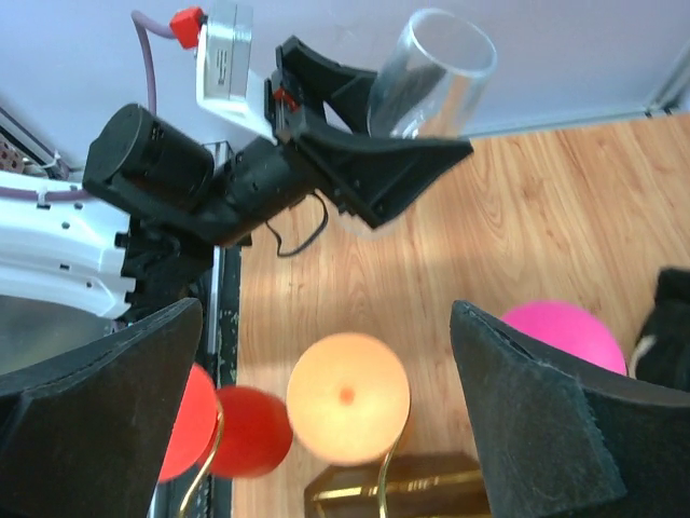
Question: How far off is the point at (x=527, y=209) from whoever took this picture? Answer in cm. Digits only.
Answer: 59.5

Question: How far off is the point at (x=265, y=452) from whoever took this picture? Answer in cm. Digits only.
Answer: 37.1

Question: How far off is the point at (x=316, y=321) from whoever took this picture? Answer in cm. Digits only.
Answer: 56.1

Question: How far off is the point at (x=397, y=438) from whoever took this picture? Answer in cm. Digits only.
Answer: 24.1

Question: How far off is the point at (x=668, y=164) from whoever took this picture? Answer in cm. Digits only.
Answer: 59.9

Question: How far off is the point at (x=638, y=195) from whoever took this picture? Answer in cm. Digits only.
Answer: 58.4

